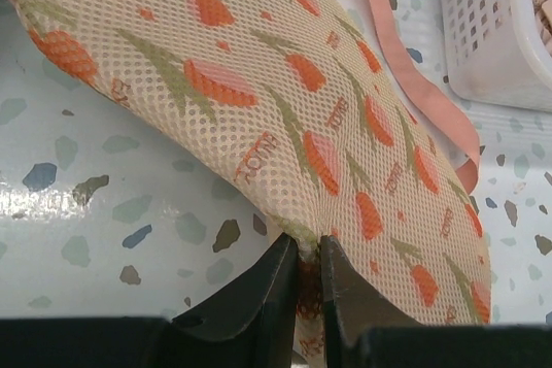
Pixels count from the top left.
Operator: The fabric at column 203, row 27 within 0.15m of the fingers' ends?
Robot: Yep.
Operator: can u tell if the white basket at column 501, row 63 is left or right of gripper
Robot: Right.
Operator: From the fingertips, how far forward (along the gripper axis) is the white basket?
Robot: Approx. 0.124m.
